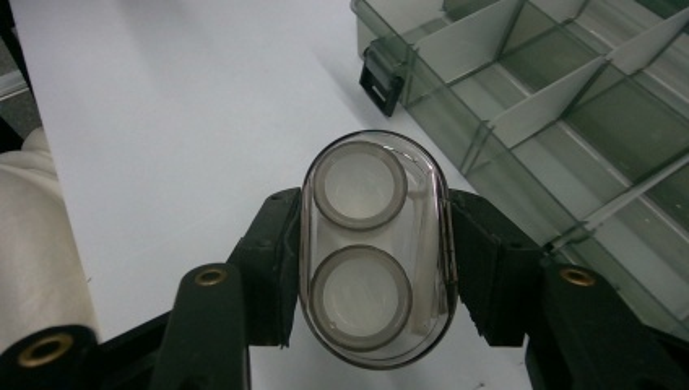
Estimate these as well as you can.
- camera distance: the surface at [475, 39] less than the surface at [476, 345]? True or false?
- false
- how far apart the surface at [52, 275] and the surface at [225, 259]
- ~95 mm
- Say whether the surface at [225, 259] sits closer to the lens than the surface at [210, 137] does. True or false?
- true
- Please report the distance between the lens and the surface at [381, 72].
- ~169 mm
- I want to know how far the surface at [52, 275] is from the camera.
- ~175 mm
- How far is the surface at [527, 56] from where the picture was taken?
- ~181 mm
